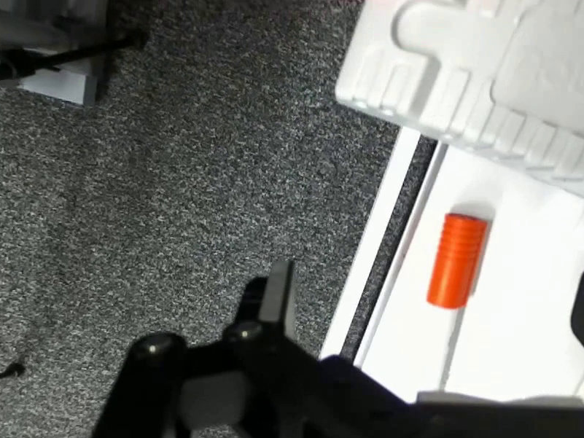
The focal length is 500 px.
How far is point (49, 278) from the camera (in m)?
0.95
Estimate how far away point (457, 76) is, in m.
0.16
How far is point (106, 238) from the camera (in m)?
0.93
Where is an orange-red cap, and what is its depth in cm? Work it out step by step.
Location: (463, 229)
Endpoints: (446, 308), (468, 216)
Span in pixels = √((468 - 446)² + (308 - 216)²) = 95 px
Actual span ≈ 4.3 cm
Depth = focal length × actual span / span in pixels = 500 × 4.3 / 95 = 22.6 cm
